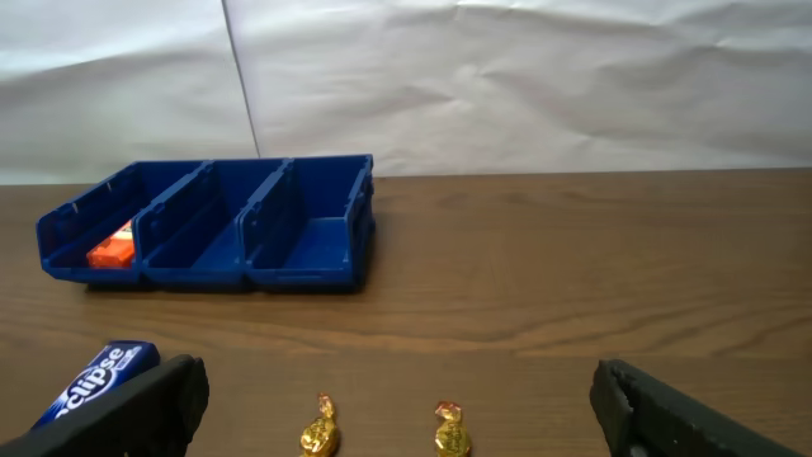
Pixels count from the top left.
**If the hand keeps moving straight where it points, how far until the fingertips are level with the dark blue mint box seen at (124, 359)?**
Moving straight along its axis, the tool tip reaches the level of the dark blue mint box seen at (124, 359) after 143 mm.

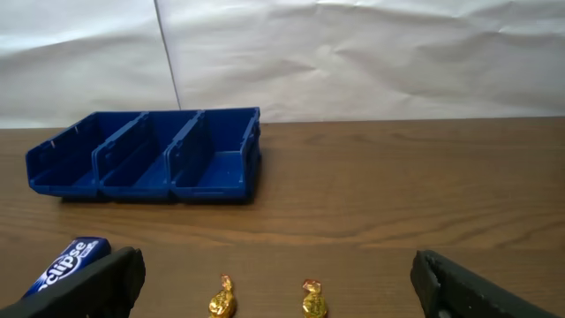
**If the hand keeps moving straight where it points, how far until the fingertips are level with the blue three-compartment tray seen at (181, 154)?**
Moving straight along its axis, the tool tip reaches the level of the blue three-compartment tray after 269 mm.

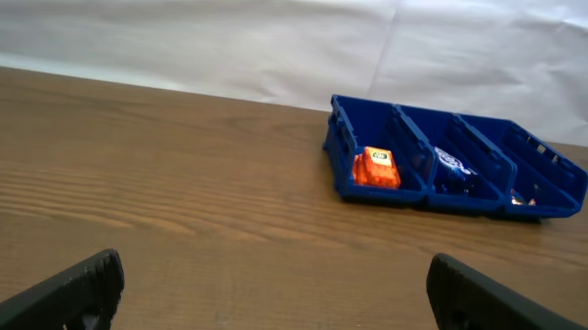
**If the hand keeps moving straight where it points, how far until the fingertips are level with the blue three-compartment tray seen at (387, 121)?**
Moving straight along its axis, the tool tip reaches the level of the blue three-compartment tray after 393 mm.

